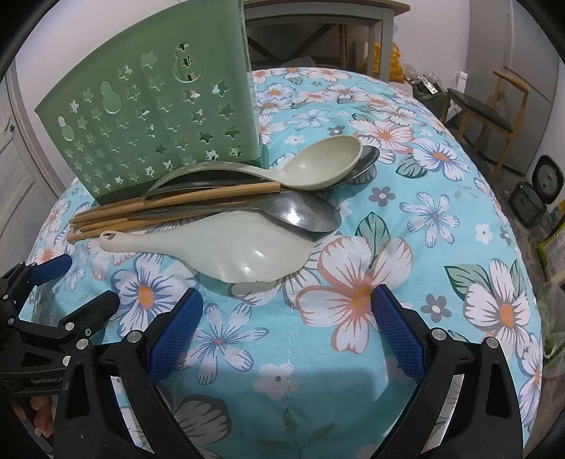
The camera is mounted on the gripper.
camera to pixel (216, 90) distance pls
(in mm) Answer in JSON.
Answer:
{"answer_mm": 105}
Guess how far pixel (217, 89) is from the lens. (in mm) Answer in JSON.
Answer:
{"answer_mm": 104}
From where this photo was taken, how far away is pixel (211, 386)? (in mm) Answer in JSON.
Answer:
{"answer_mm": 75}
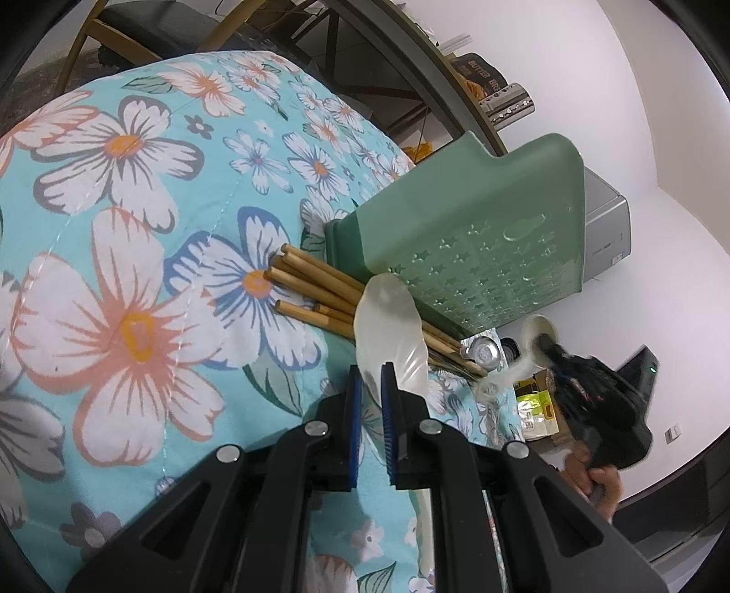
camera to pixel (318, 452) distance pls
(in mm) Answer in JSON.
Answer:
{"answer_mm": 73}
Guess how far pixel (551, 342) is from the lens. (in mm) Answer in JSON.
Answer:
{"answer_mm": 256}
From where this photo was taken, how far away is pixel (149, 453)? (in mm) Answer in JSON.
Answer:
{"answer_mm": 49}
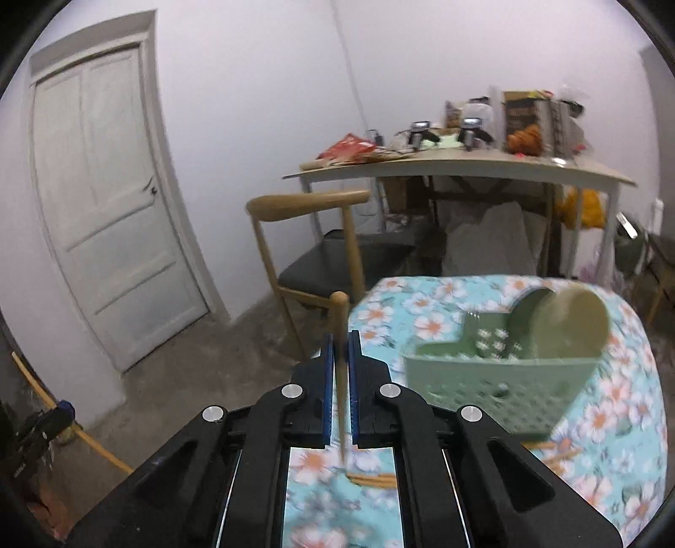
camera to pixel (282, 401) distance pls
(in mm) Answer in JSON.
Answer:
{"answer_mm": 71}
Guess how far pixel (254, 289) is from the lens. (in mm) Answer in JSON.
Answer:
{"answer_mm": 1582}
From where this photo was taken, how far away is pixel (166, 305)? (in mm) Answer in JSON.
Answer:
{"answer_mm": 1373}
